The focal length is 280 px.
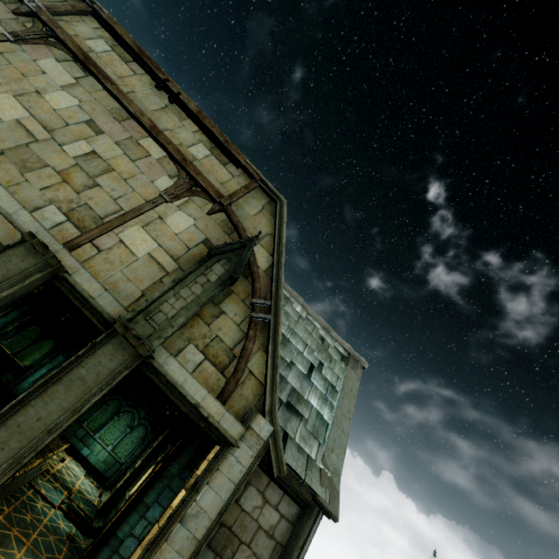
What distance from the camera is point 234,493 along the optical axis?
5.68 metres

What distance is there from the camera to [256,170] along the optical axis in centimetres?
936

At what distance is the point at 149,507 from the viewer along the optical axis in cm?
799

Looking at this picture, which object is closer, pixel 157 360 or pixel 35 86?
pixel 157 360

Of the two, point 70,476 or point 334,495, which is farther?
point 70,476

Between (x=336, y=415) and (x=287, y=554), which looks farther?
(x=336, y=415)

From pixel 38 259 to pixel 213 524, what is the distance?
605cm

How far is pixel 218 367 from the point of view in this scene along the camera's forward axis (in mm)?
6645

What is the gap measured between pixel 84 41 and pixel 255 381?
37.0 feet

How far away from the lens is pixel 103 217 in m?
6.78

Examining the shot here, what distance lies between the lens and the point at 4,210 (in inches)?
225

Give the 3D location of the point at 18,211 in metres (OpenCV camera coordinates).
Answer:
(-5.42, -1.41, 5.81)

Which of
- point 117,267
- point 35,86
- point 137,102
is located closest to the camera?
point 117,267

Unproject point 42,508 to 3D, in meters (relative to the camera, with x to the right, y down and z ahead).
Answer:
(-6.87, 6.65, 8.10)

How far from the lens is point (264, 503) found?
6.23 metres

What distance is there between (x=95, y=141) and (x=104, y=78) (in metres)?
2.23

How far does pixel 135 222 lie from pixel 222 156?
379 cm

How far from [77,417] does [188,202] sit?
5641mm

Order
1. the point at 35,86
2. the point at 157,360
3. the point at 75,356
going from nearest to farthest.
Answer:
the point at 75,356, the point at 157,360, the point at 35,86

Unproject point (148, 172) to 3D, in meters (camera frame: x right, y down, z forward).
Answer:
(-3.66, -2.98, 7.79)

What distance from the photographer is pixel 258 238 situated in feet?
25.6

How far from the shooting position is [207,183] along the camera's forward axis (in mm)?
8273

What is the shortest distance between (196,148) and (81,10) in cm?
559
